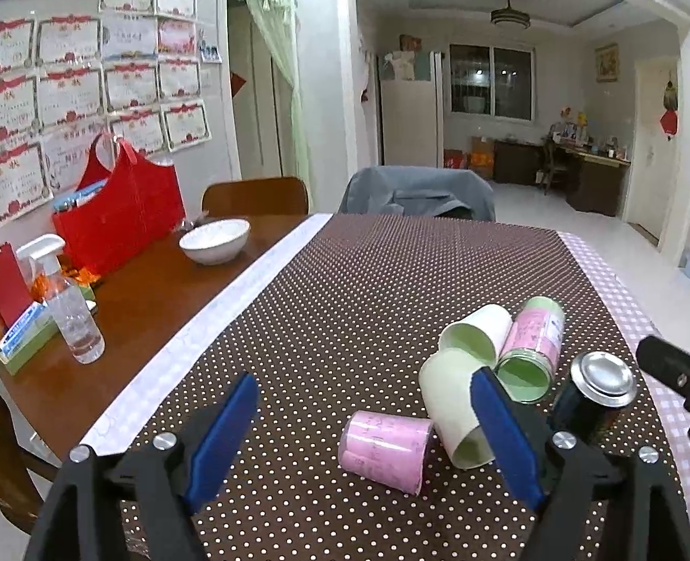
Question: How much deeper does the spot at pixel (502, 43) sit in the image than the white cup at (476, 339)? No need to be exact. Reply in plain English.
Answer: 314 cm more distance.

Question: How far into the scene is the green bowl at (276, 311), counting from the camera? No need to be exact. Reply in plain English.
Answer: The camera can't see the green bowl from here.

Question: At which pixel can you see the red bag, and how far away, in centimeters?
Answer: (118, 214), 72 cm

Question: Locate a pale green cup with one point.
Answer: (453, 405)

Question: Point to a pink cup.
Answer: (386, 445)

